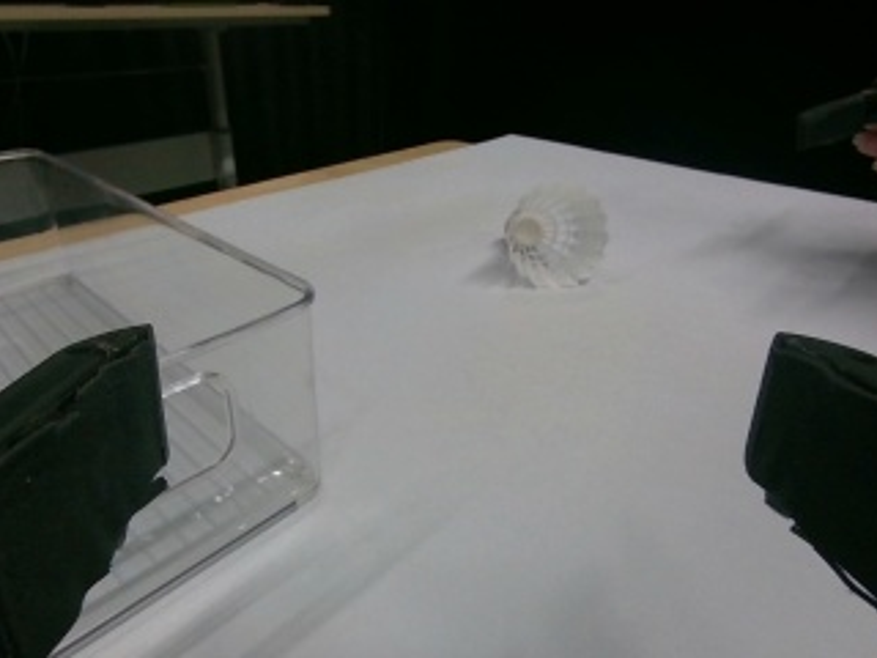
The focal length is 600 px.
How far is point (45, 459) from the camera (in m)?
0.062
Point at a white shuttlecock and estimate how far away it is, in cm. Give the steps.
Location: (554, 226)
Edge pixels: (505, 237), (607, 237)
Apparent span = 607 - 505 = 102 px
Real span: about 6.3 cm
Depth = focal length * real span / apparent span = 600 * 6.3 / 102 = 37.1 cm
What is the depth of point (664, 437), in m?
0.242
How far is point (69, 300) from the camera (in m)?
0.339
